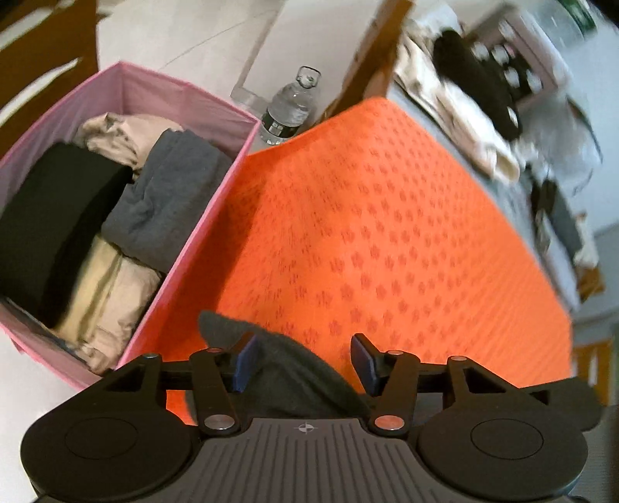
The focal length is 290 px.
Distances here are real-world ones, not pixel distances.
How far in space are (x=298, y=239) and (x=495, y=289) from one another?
28.3 centimetres

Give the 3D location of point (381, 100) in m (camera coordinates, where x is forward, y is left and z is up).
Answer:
(0.342, -0.104, 0.232)

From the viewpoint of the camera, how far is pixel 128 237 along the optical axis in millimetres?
291

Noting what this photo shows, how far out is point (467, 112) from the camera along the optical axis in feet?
1.200

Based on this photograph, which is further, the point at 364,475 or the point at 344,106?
the point at 344,106

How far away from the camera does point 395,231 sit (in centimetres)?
26.2

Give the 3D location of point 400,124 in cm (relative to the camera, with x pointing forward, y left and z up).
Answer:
(33.4, -12.5, 19.0)

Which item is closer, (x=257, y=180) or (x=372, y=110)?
(x=372, y=110)

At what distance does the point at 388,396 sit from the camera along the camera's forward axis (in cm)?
7.3

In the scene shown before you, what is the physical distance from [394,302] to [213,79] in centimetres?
146.2

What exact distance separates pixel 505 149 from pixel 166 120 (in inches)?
22.63

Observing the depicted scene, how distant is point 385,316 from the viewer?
0.227m

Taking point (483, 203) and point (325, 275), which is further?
point (483, 203)

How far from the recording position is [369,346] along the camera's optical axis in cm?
12.2

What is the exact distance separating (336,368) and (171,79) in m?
0.433

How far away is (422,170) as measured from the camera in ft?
1.059

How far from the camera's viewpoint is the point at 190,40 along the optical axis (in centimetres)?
119.6

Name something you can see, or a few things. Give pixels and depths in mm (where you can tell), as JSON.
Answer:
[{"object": "orange mat", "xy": [387, 232], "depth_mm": 256}, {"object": "water bottle", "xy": [292, 106]}, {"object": "dark grey garment", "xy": [279, 372]}, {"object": "pink fabric bin", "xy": [186, 93], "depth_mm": 346}]
